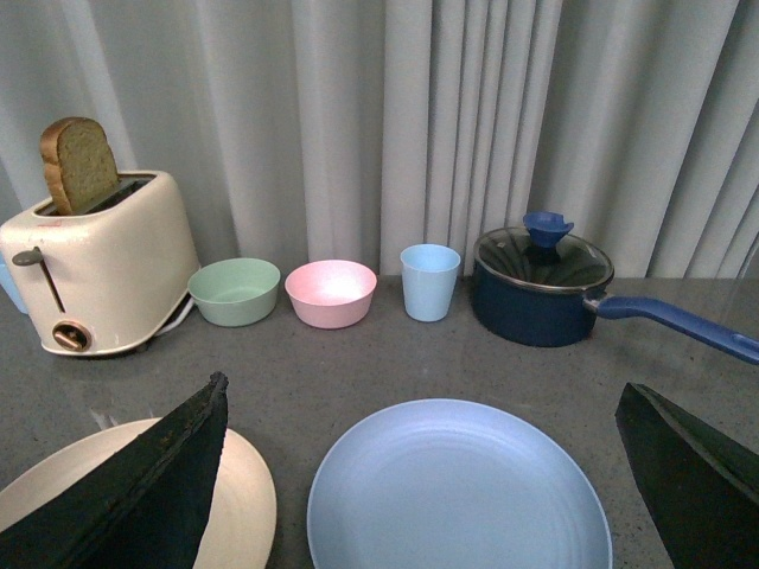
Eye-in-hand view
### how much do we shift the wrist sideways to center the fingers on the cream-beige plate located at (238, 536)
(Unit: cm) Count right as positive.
-11.3

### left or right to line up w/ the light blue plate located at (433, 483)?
right

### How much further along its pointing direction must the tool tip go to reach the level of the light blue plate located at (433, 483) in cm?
18.8

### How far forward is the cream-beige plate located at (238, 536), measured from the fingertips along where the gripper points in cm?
13.3

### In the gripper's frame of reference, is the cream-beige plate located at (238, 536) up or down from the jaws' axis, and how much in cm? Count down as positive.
+26.2

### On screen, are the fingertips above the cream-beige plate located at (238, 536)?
yes

